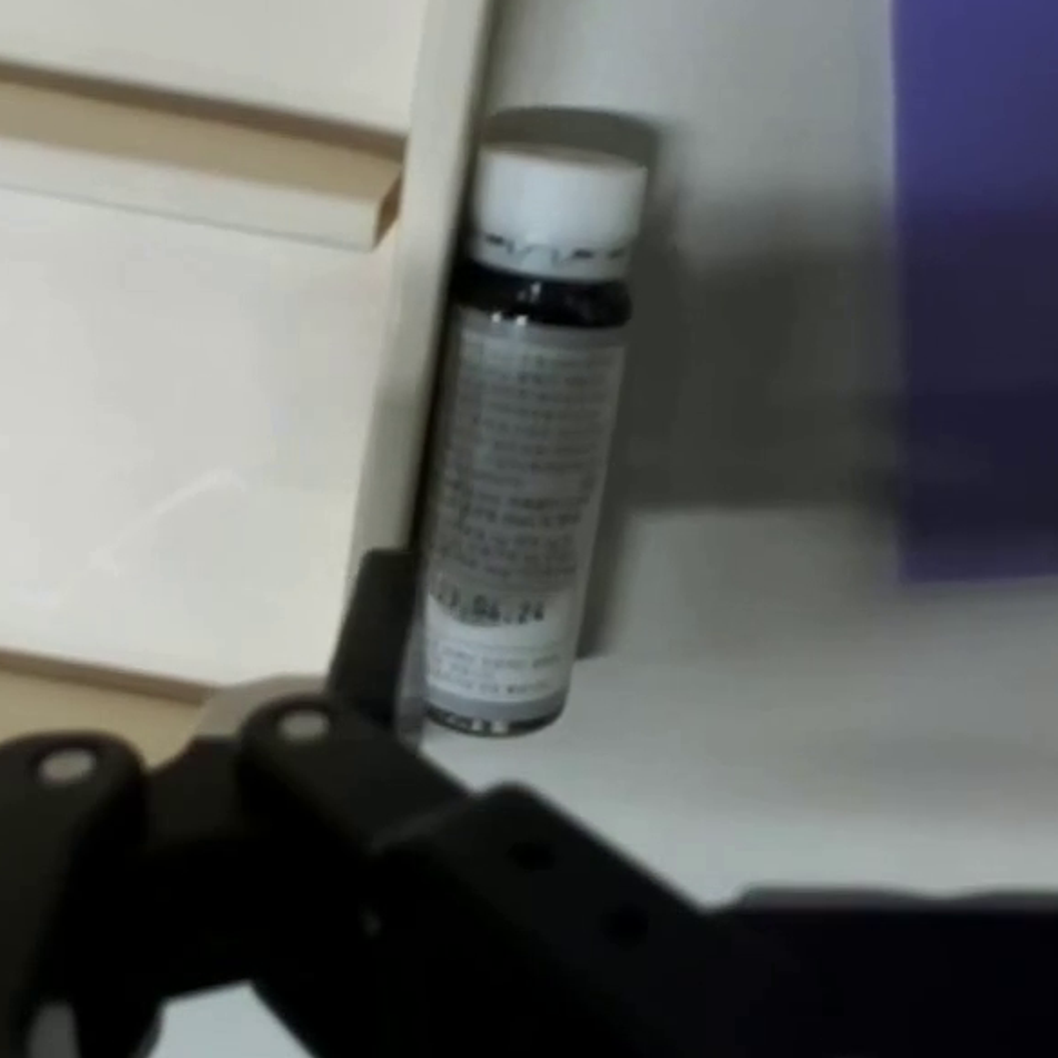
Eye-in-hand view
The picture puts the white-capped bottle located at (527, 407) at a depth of 16.7 centimetres.
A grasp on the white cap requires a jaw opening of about 2.1 centimetres.
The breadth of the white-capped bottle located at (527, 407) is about 2.3 centimetres.
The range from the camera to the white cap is 16.1 centimetres.
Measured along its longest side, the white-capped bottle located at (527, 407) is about 7.9 centimetres.
